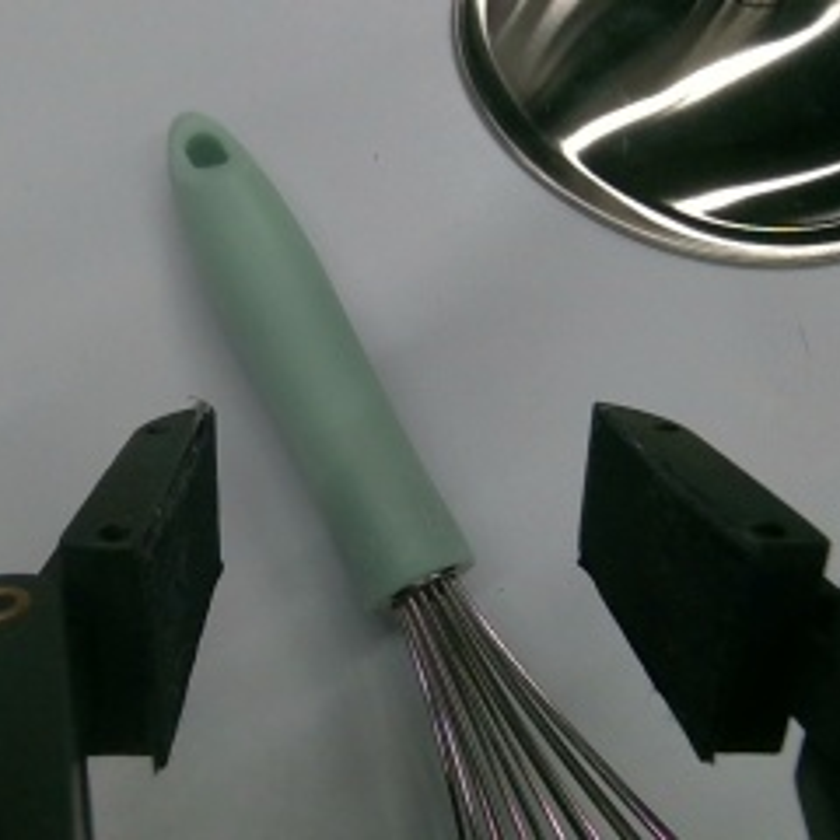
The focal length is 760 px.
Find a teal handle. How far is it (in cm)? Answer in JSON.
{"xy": [397, 533], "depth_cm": 13.6}
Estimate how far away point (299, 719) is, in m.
0.146
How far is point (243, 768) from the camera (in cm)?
14.3
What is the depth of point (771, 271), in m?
0.186
